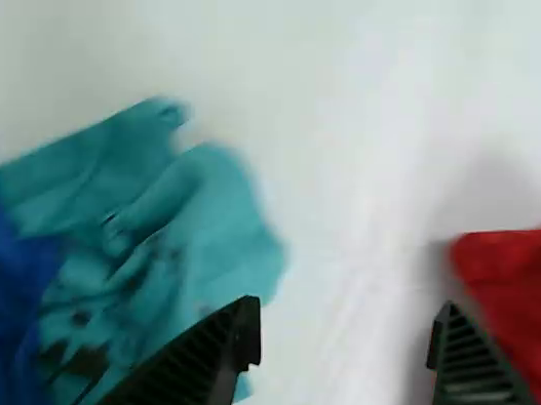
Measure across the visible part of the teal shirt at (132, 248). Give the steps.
Actual size ≈ 12.9 cm
Endpoints: (46, 290), (254, 190)
Size in the image = √((254 − 46)² + (290 − 190)²) = 231 px
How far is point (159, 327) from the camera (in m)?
0.228
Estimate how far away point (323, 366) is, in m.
0.254
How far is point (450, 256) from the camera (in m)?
0.251
